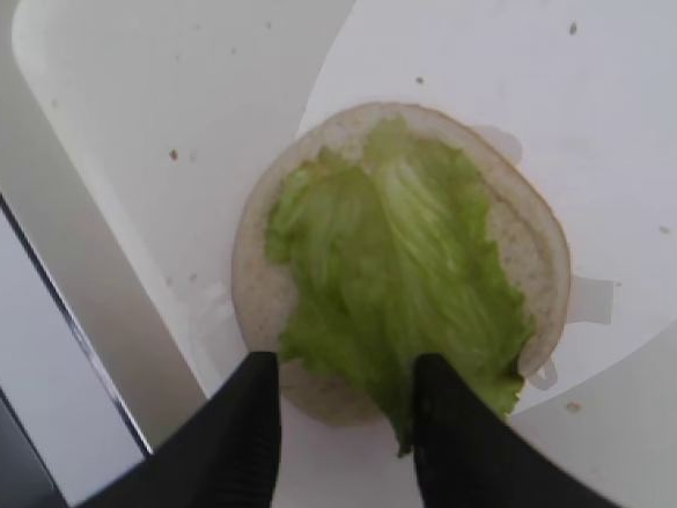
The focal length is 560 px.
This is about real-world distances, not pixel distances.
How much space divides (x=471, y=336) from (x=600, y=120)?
2.66 inches

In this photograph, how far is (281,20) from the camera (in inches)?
6.19

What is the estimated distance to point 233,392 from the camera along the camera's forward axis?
3.86 inches

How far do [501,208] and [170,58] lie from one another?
104 millimetres

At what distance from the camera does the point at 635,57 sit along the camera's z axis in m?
0.14

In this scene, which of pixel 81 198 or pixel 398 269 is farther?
pixel 81 198

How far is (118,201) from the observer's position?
177 mm

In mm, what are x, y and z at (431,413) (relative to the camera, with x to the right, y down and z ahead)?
(15, 25, 91)

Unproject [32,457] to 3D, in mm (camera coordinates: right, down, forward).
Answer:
(-108, 72, 206)

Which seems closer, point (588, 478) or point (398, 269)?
point (398, 269)

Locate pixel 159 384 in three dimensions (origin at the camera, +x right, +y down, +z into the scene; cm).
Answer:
(-5.4, 3.9, 17.3)

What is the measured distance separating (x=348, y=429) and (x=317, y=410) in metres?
0.02

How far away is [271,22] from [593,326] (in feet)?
0.40

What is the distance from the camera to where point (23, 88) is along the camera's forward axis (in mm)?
174

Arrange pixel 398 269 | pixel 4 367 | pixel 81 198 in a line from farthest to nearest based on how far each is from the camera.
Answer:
1. pixel 4 367
2. pixel 81 198
3. pixel 398 269

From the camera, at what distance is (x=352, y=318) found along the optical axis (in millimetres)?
131

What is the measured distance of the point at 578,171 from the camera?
14.9 cm

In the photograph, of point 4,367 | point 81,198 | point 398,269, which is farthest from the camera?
point 4,367

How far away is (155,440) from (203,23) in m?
0.12

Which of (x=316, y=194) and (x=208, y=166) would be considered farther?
(x=208, y=166)

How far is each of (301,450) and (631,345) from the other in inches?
4.03

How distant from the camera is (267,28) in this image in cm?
15.8

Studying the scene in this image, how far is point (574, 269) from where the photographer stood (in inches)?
6.06
